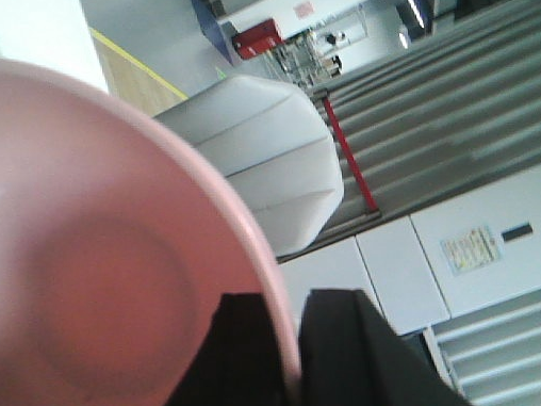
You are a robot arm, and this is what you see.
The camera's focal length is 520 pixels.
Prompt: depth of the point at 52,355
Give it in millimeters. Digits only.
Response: 164

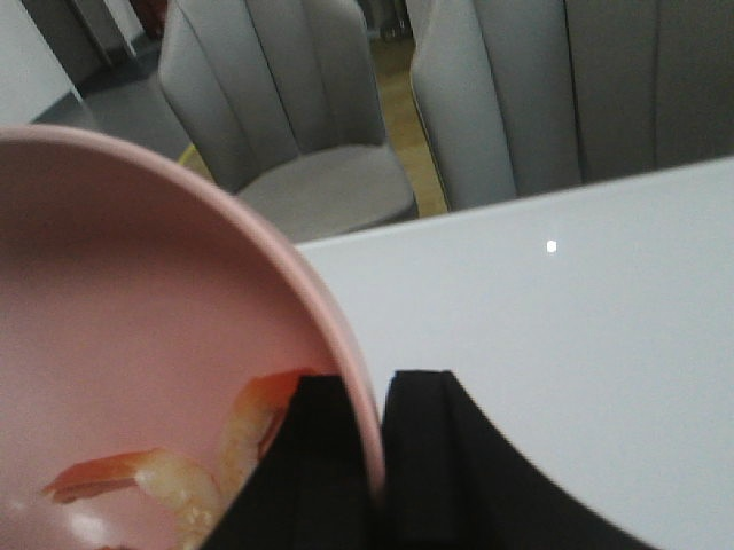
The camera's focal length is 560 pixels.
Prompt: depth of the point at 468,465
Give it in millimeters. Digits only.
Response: 81

